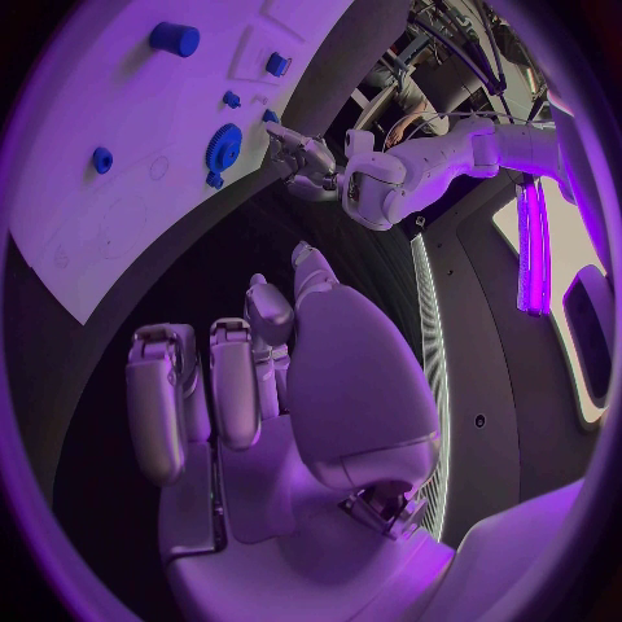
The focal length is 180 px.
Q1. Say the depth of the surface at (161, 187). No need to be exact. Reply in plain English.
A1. The distance between the lens and the surface at (161, 187) is 14 centimeters.

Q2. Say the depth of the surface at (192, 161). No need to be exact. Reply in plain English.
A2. The distance between the lens and the surface at (192, 161) is 16 centimeters.

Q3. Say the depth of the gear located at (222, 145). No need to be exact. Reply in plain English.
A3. The distance between the lens and the gear located at (222, 145) is 17 centimeters.

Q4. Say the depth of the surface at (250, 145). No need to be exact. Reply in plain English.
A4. The distance between the lens and the surface at (250, 145) is 25 centimeters.

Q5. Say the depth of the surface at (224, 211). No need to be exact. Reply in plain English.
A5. The distance between the lens and the surface at (224, 211) is 36 centimeters.

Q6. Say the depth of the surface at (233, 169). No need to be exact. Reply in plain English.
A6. The distance between the lens and the surface at (233, 169) is 26 centimeters.

